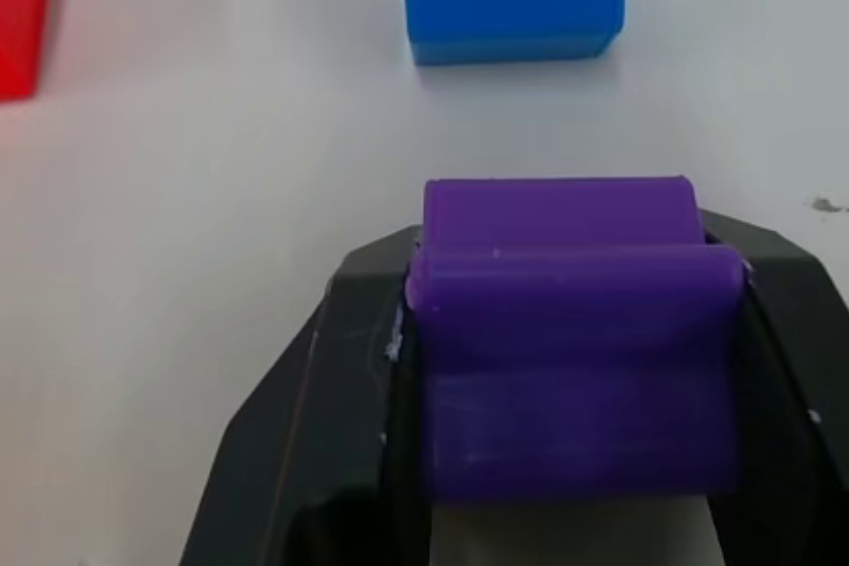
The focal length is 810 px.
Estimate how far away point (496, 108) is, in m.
0.128
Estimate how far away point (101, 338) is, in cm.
10.5
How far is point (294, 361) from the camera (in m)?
0.067
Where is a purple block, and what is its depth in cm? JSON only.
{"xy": [576, 301], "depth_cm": 7.0}
